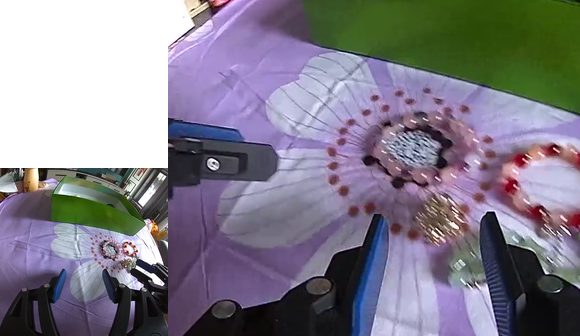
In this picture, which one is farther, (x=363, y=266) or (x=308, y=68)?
(x=308, y=68)

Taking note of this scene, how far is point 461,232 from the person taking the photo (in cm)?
15.1

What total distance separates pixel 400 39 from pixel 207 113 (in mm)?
176

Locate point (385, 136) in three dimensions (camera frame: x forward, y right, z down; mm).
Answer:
(197, 7, -19)

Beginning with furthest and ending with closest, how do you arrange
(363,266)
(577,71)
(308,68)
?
(308,68) → (577,71) → (363,266)

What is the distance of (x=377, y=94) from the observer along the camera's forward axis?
0.224m

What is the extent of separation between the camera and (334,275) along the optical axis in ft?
0.302

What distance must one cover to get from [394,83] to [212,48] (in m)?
0.257

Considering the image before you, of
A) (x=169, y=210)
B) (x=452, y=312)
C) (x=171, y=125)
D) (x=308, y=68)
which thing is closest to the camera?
(x=452, y=312)

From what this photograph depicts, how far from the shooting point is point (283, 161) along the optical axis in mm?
206

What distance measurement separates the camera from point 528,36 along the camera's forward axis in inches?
6.13

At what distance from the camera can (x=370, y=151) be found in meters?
0.195

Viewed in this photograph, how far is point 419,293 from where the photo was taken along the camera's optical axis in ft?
0.455

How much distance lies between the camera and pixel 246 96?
262 millimetres

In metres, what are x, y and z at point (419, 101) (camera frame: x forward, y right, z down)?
(0.211, 0.029, -0.043)

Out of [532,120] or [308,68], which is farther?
[308,68]

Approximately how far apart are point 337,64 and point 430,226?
0.162m

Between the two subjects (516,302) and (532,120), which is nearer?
(516,302)

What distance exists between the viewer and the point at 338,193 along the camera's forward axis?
18.2cm

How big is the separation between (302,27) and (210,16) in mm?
259

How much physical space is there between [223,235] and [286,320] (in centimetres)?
13.2

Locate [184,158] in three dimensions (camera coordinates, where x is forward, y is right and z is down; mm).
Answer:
(117, -77, -2)

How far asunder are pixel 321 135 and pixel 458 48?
0.103m
